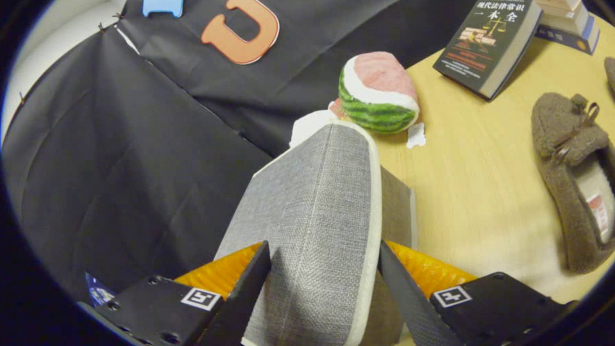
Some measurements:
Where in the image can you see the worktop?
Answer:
(x=481, y=198)
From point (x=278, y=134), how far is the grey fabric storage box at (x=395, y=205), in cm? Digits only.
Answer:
82.5
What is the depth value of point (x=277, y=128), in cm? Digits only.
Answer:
97.1
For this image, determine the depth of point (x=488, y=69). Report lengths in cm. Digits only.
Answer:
23.4
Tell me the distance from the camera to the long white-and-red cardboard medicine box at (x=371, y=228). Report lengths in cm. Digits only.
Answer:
not in the image
